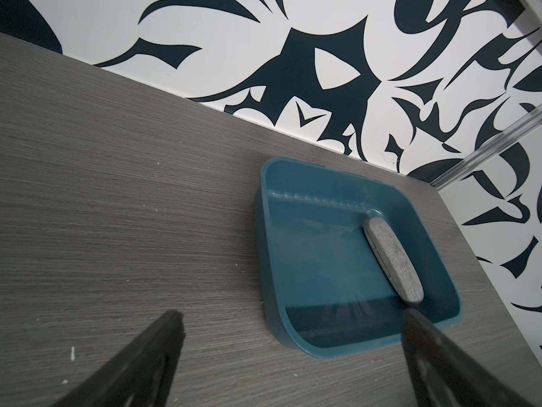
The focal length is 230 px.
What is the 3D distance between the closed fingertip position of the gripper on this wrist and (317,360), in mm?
244

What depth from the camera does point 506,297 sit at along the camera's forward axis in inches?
23.84

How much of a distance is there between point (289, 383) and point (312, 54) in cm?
49.8

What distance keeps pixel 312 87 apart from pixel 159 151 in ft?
1.085

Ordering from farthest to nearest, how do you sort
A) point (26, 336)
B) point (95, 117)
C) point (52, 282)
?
point (95, 117) > point (52, 282) > point (26, 336)

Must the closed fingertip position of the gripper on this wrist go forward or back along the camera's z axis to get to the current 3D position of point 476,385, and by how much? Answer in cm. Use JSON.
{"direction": "back", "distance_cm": 3.9}

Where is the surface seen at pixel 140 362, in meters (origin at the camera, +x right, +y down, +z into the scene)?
(-0.042, 0.048, 0.078)

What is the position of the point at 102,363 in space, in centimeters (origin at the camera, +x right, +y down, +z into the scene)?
(-14.5, 12.9, 21.1)

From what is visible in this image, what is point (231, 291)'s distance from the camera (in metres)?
0.289

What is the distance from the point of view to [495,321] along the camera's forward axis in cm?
51.0

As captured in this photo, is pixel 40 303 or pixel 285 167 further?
pixel 285 167

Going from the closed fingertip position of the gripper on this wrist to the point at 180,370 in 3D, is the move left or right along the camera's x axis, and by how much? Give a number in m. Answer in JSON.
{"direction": "left", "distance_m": 0.093}

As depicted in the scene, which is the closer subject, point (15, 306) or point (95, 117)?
point (15, 306)

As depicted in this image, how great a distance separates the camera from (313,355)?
21.6 cm

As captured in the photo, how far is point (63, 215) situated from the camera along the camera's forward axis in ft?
0.843

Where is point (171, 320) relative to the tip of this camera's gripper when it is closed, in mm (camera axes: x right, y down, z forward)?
(-47, -3, 1)

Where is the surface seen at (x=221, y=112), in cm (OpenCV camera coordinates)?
(-10.0, -17.5, 46.4)

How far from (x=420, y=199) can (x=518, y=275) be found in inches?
12.03

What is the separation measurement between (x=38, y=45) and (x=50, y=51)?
1.27 inches

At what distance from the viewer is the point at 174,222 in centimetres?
30.5

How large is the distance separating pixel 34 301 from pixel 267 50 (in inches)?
17.74

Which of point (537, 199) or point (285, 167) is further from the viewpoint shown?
point (537, 199)

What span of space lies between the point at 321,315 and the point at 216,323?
143mm

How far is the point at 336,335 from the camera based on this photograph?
1.002 ft

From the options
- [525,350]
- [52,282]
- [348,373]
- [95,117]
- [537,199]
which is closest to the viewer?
[52,282]

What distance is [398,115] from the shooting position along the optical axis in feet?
1.854

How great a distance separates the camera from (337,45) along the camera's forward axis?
1.394 feet
